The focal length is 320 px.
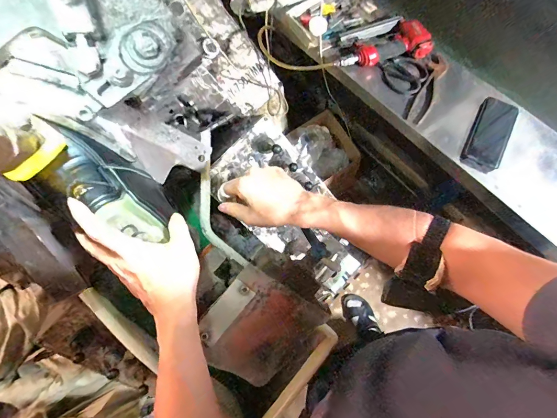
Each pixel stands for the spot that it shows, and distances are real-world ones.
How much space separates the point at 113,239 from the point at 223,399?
0.437 metres

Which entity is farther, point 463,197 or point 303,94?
point 303,94

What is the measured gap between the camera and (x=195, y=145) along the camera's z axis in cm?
51.4

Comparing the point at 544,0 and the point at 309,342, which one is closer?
the point at 309,342

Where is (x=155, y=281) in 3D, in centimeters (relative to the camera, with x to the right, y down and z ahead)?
(-13.5, 8.1, 36.3)

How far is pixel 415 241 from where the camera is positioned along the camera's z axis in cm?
38.1

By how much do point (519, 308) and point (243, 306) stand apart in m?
0.314

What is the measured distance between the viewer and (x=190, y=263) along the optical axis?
0.391m

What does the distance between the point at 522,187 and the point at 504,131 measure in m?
0.135

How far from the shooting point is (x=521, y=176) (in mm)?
657

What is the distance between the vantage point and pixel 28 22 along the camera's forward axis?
364mm

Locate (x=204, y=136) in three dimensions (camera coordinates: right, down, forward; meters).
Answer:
(-0.132, -0.131, 0.586)

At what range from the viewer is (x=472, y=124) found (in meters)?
0.712

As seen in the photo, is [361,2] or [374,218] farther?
[361,2]

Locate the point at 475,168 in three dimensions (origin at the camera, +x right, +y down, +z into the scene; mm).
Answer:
(445, -90, 679)

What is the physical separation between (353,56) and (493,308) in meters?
0.658

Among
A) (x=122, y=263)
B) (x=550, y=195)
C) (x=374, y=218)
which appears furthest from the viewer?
(x=550, y=195)

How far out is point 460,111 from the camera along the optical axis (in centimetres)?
74.0

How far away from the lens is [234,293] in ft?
1.336

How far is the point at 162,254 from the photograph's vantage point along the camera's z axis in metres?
0.384

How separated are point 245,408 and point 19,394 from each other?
1216 mm

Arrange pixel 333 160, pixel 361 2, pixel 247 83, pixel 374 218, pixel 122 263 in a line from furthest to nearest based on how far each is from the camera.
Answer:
pixel 333 160 > pixel 247 83 > pixel 361 2 > pixel 374 218 > pixel 122 263

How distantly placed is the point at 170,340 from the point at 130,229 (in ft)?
0.441
